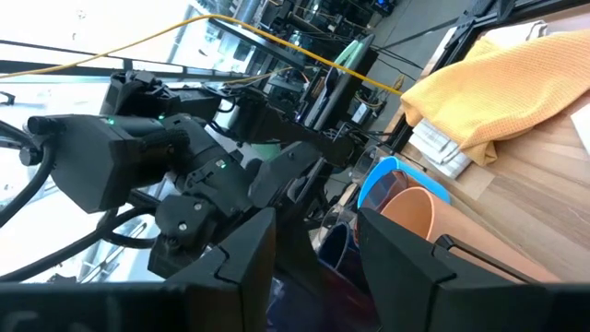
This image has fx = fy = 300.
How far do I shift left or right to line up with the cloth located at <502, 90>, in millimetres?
287 mm right.
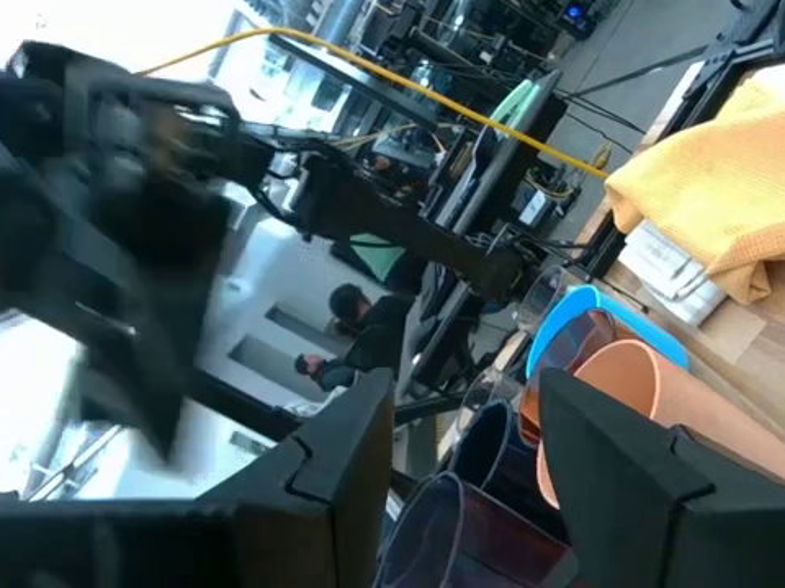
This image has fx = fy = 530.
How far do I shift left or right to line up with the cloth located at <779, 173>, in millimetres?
280 mm right.
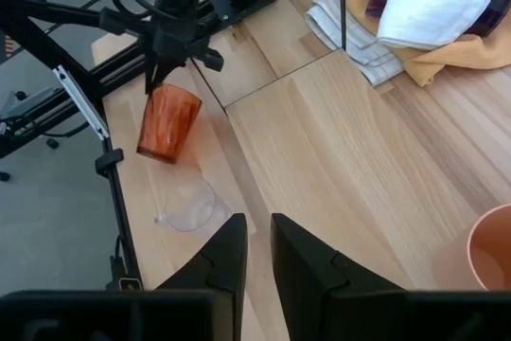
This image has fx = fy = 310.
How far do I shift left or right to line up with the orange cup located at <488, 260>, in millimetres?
252 mm right.
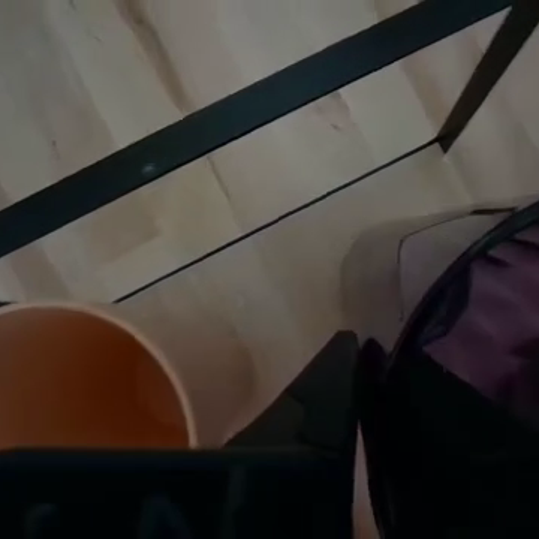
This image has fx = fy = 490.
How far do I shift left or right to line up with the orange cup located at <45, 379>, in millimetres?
106 mm left.
